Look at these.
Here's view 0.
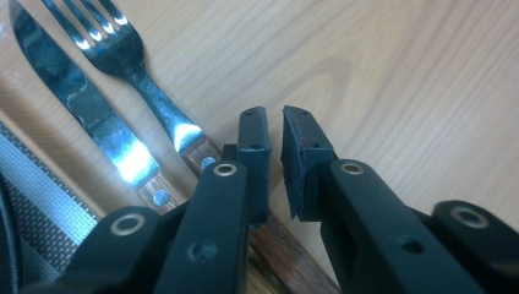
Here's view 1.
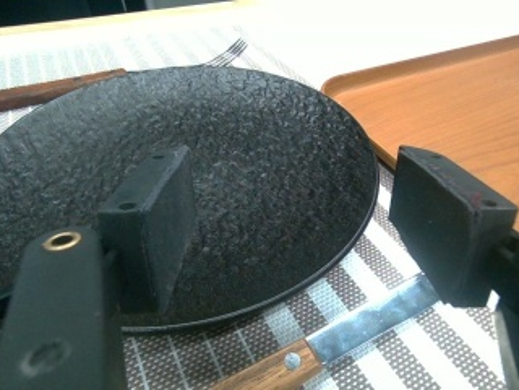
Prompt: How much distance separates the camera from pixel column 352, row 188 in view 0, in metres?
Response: Pixel column 352, row 188 in view 0 sits about 0.070 meters away.

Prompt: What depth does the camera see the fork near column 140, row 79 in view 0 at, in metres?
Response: Estimated at 0.118 meters.

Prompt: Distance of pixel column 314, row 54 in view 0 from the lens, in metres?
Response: It's 0.131 meters away.

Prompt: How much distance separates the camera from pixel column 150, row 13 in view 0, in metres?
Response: Roughly 0.124 meters.

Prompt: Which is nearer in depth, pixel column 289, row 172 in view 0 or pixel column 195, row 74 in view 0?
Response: Pixel column 289, row 172 in view 0, by the look of it.

